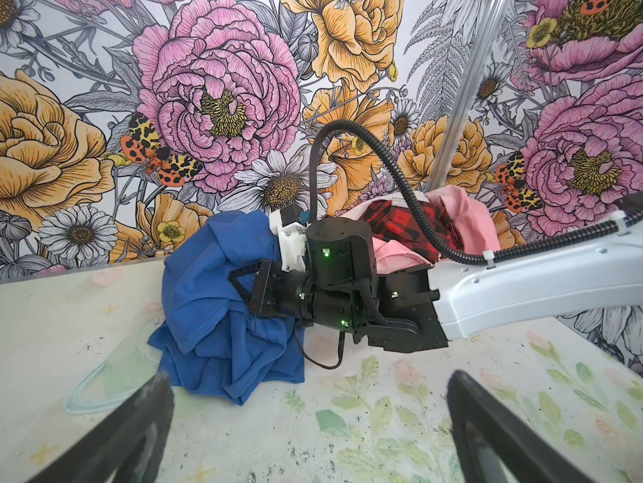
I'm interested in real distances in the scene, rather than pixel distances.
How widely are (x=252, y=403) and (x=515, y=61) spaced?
963 millimetres

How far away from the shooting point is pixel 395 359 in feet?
1.70

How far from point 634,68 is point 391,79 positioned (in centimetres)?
47.9

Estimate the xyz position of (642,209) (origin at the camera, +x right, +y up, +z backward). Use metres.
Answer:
(0.270, 0.026, -0.244)

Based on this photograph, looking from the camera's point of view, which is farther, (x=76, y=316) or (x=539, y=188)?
(x=539, y=188)

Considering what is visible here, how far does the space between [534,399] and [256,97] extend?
74.9 centimetres

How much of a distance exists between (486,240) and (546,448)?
0.75 meters

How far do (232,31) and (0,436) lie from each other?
2.169 feet

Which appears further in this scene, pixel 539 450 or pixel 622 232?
pixel 622 232

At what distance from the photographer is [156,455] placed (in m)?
0.09

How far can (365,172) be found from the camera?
840 millimetres

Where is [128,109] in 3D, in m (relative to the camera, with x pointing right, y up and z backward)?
(-0.362, 0.230, -0.502)

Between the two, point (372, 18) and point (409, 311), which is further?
point (372, 18)

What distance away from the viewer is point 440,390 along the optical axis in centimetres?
48.1

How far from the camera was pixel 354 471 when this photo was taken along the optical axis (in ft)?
1.20

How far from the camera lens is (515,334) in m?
0.62

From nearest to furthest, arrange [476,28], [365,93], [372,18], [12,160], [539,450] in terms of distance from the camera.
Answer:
1. [539,450]
2. [12,160]
3. [372,18]
4. [365,93]
5. [476,28]

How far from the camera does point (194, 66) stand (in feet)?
1.70

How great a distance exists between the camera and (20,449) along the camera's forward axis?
32.3 cm

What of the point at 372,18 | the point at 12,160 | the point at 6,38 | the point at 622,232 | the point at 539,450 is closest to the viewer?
the point at 539,450

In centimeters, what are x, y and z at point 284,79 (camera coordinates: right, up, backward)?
(-8.4, 33.7, -60.8)

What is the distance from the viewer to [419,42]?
72.4cm

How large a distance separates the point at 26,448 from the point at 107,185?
40.8cm
